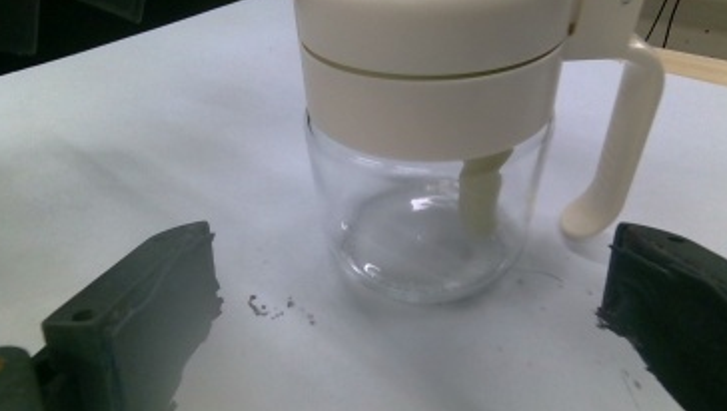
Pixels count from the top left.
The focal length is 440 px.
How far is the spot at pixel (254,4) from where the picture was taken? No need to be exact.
Roughly 48 centimeters.

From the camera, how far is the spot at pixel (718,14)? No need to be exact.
Roughly 106 centimeters.

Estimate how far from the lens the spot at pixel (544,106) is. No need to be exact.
Roughly 12 centimeters.

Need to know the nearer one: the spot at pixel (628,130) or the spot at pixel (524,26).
The spot at pixel (524,26).

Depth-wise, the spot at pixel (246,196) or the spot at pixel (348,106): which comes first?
The spot at pixel (348,106).

